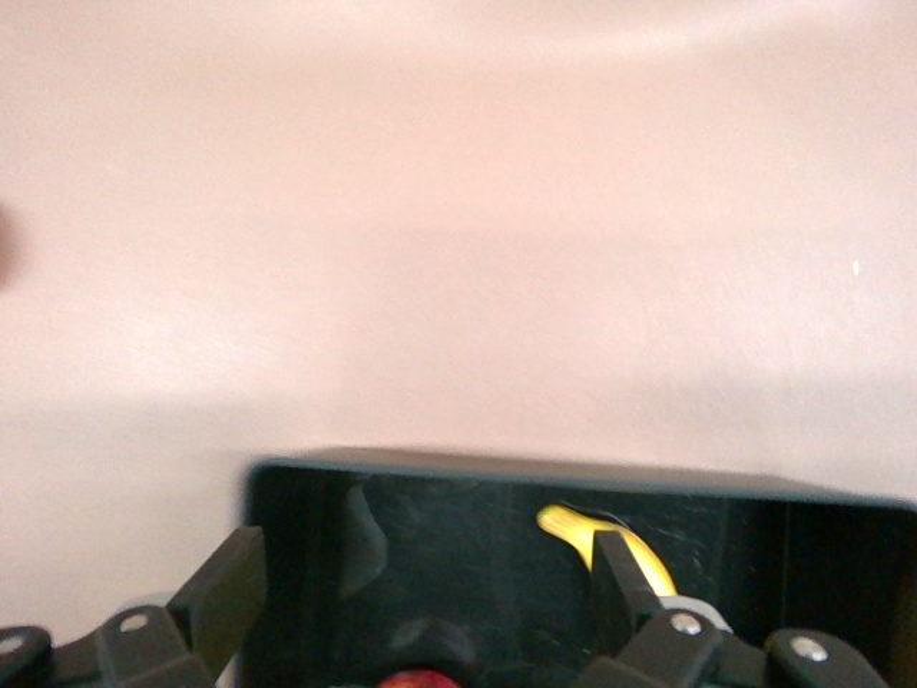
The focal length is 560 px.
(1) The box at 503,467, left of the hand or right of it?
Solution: right
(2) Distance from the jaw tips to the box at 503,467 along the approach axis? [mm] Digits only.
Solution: 184
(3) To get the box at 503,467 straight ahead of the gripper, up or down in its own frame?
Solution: down
